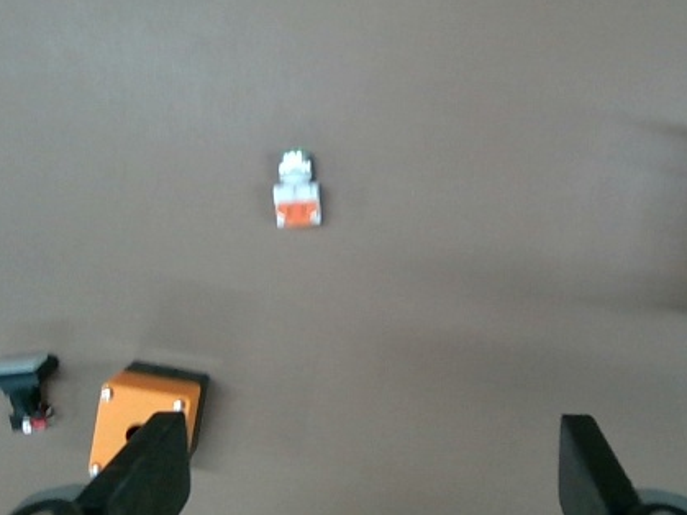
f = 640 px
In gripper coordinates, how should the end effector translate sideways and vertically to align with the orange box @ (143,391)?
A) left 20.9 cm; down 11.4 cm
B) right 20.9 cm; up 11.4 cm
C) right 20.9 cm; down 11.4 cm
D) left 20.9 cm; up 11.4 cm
A

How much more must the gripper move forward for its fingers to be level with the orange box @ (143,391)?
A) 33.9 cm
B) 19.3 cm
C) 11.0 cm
A

